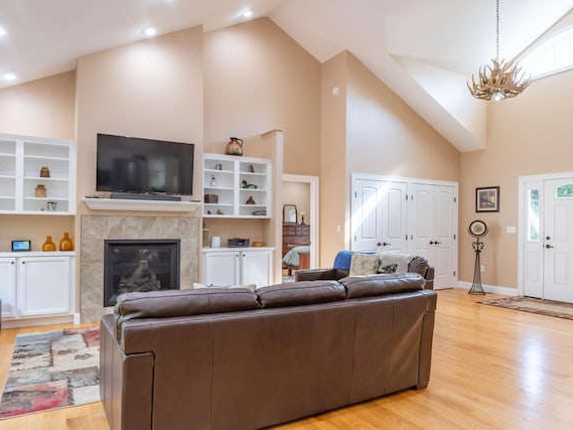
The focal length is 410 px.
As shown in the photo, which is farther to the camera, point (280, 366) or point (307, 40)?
point (307, 40)

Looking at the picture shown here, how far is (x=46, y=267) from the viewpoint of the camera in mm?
5011

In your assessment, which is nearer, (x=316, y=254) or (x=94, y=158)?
(x=94, y=158)

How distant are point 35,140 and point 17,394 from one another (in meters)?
3.21

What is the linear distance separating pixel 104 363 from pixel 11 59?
12.5 ft

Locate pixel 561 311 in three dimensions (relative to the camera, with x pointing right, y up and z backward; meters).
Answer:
(3.98, -1.40, -5.98)

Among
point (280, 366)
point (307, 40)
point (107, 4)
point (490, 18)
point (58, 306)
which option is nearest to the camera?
point (280, 366)

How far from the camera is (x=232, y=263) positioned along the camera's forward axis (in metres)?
6.23

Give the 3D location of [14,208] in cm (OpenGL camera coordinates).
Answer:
(-333, 7, -507)

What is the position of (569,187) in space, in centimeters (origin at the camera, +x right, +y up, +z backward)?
(458, 44, -668)

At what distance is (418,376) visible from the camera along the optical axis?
121 inches

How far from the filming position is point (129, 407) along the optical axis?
199cm

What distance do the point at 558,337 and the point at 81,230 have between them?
18.9 feet

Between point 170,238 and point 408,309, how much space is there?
371cm

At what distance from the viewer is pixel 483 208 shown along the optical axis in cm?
797

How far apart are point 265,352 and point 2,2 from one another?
3593mm

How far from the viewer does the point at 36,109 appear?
5.54m

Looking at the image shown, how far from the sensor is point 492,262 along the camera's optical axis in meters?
7.78

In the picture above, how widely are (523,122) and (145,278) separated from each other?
6762 mm

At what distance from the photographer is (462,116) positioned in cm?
751

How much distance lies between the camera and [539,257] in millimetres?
7088

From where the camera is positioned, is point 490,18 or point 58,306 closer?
point 58,306

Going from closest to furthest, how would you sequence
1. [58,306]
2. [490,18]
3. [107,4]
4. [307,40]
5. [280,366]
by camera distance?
[280,366] → [107,4] → [58,306] → [490,18] → [307,40]
